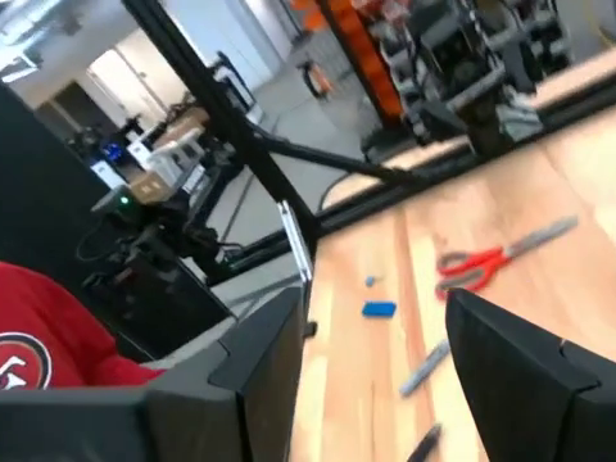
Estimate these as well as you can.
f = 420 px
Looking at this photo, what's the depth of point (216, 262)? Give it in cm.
89

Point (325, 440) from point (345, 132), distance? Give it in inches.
126

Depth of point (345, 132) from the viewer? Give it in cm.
347

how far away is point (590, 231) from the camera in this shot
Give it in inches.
18

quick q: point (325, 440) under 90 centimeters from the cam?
Yes

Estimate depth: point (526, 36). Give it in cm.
45

